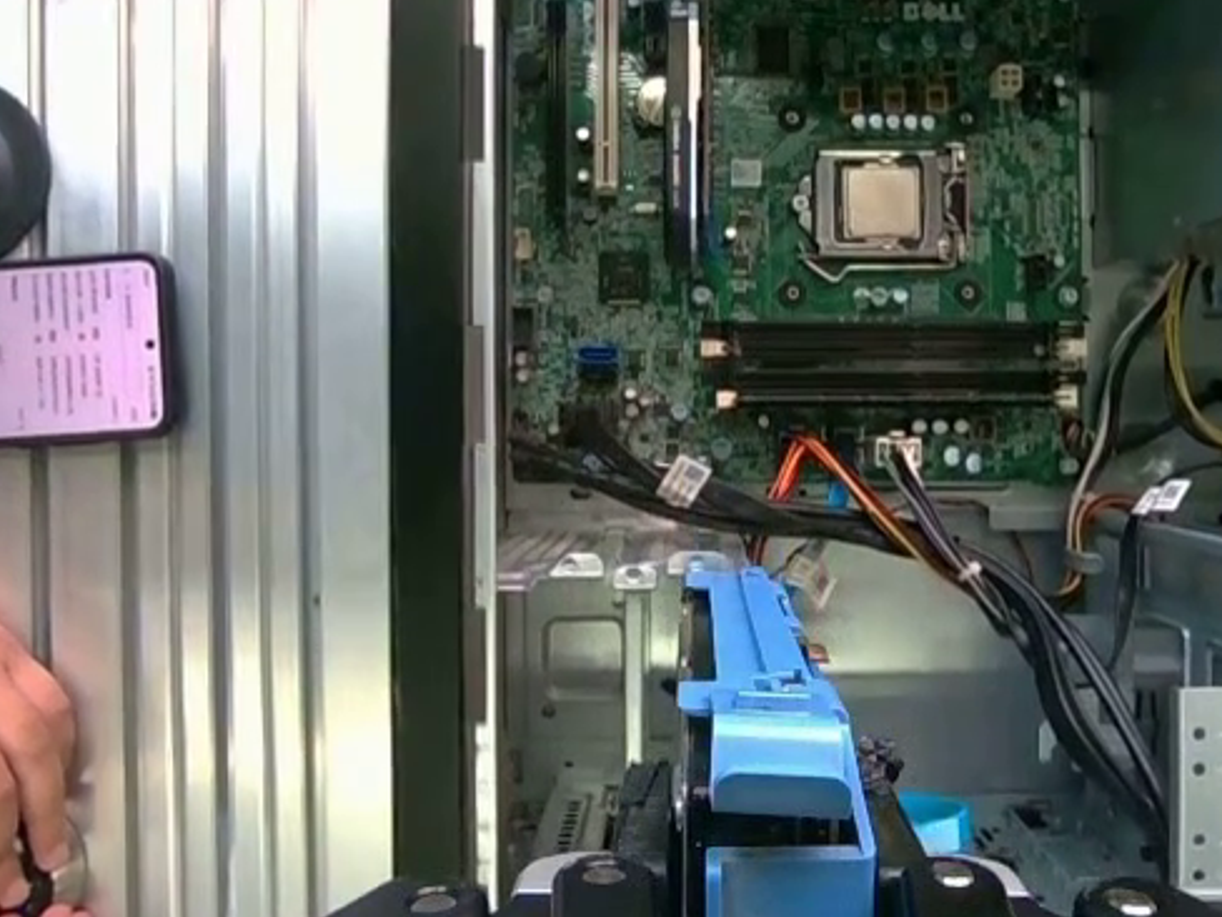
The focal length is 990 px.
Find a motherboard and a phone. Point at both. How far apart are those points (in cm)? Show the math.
Motherboard: at (795, 199), depth ≈ 41.8 cm
Phone: at (38, 349), depth ≈ 42.0 cm
Difference in the image plane ≈ 32.9 cm
Depth difference = 42.0 − 41.8 = 0.2 cm
Distance = √(difference in the image plane² + depth difference²) = √(32.9² + 0.2²) = 32.9 cm
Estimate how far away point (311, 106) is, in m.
0.435
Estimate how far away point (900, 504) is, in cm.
41.3
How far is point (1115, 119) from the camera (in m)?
0.413
